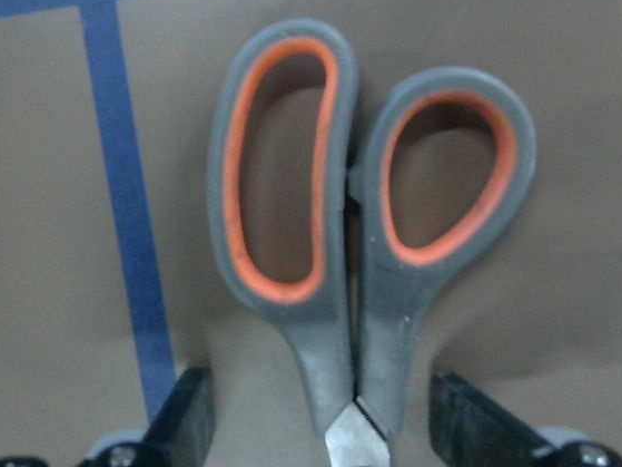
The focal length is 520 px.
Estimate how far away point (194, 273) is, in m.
0.142
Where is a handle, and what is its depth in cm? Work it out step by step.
Location: (307, 310)
Edge pixels: (210, 224), (342, 226)
Size in the image = sqrt((342 - 210)**2 + (226 - 224)**2) = 132 px
Actual size ~ 3.4 cm
Distance = focal length * actual size / size in the image = 520 * 3.4 / 132 = 13.4 cm
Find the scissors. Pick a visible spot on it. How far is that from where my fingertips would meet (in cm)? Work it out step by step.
Where the fingertips would meet: at (320, 387), depth ~ 16.0 cm
Scissors: at (354, 399), depth ~ 13.4 cm
Ahead = object depth - fingertip depth = 13.4 - 16.0 = -2.6 cm
Right of the fingertips ~ 0.7 cm
Down from the fingertips ~ -0.6 cm
Straight-line distance = sqrt(ahead**2 + right**2 + down**2) = sqrt((-2.6)**2 + 0.7**2 + (-0.6)**2) = 2.8 cm
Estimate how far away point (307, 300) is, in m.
0.129
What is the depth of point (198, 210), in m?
0.140
